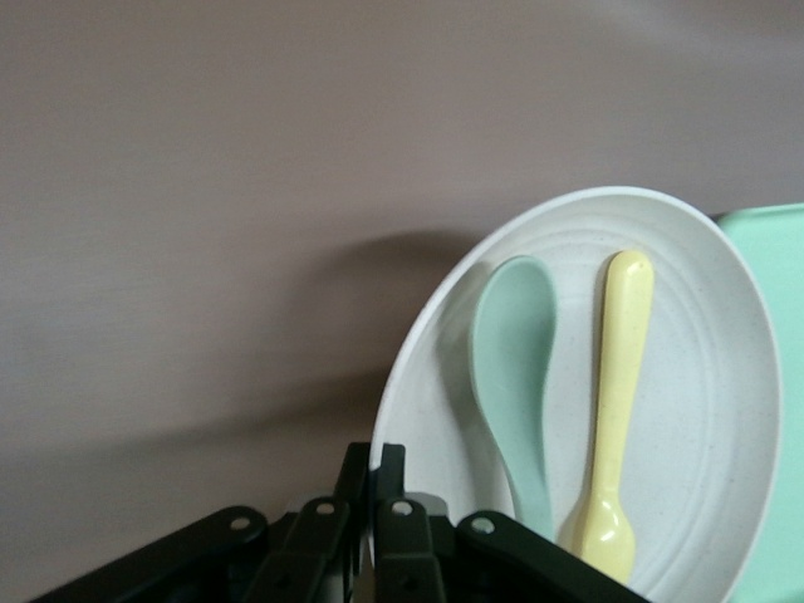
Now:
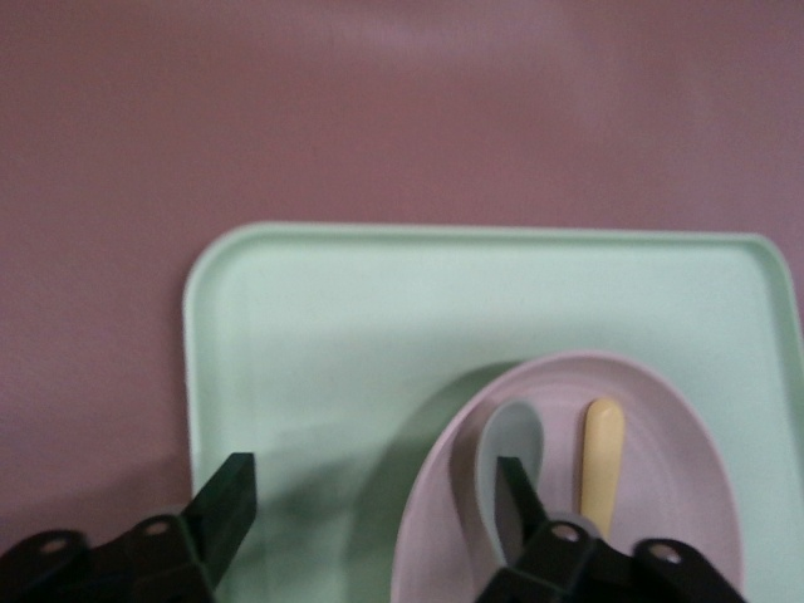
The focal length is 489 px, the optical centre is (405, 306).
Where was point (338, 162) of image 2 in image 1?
[779, 155]
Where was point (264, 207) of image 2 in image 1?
[738, 197]
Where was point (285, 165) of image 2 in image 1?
[749, 162]
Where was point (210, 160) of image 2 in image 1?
[708, 165]
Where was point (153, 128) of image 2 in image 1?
[679, 147]
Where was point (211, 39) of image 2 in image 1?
[706, 68]
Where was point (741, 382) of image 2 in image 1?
out of view
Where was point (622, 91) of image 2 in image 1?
out of view
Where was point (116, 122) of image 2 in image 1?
[660, 145]
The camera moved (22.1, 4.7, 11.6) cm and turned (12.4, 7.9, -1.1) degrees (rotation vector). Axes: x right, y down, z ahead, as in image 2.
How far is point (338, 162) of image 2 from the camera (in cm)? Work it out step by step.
Match in image 1: (779, 155)
Lens distortion: small
Without the rotation = (779, 155) rotated by (-12.4, -7.9, 1.1) degrees = (672, 279)
Disparity in x = 672 − 338 = 334 px
Pixels from centre = 672 − 405 = 267 px
Depth = (focal length × move right − pixels from centre × move ahead) ÷ disparity = (489 × 22.1 − 267 × 11.6) ÷ 334 = (10806.9 − 3097.2) ÷ 334 = 7709.7 ÷ 334 = 23.1 cm
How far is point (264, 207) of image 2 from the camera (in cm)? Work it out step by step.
Match in image 1: (738, 197)
Lens distortion: small
Without the rotation = (738, 197) rotated by (-12.4, -7.9, 1.1) degrees = (642, 314)
Disparity in x = 642 − 264 = 378 px
Pixels from centre = 642 − 405 = 237 px
Depth = (focal length × move right − pixels from centre × move ahead) ÷ disparity = (489 × 22.1 − 237 × 11.6) ÷ 378 = (10806.9 − 2749.2) ÷ 378 = 8057.7 ÷ 378 = 21.3 cm
